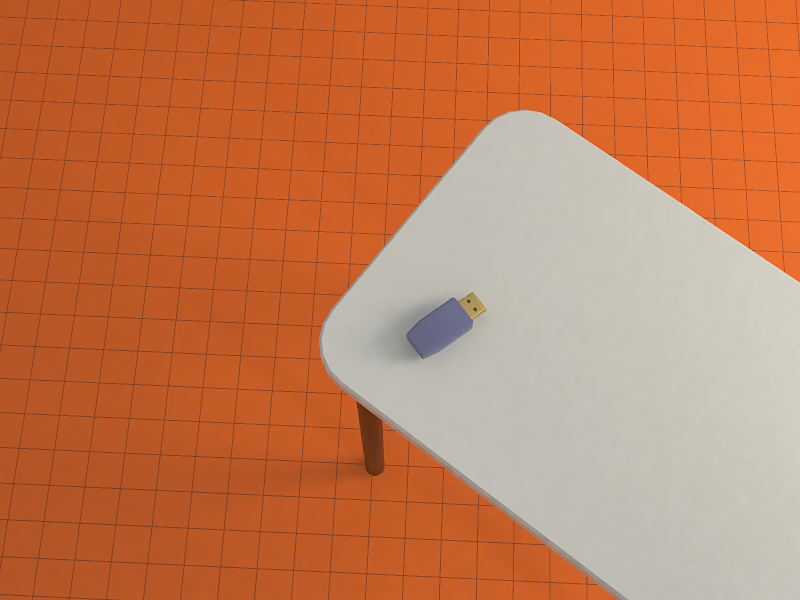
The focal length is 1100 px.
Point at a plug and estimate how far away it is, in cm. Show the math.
Pixel: (444, 325)
Edges: (413, 347), (479, 300)
Size in pixels = sqrt((479 - 413)^2 + (347 - 300)^2) = 81 px
Actual size ≈ 2.9 cm
Depth = focal length * actual size / size in pixels = 1100 * 2.9 / 81 = 39.4 cm
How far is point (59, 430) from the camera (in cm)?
58.1
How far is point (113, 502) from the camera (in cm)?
56.9
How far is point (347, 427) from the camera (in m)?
0.583
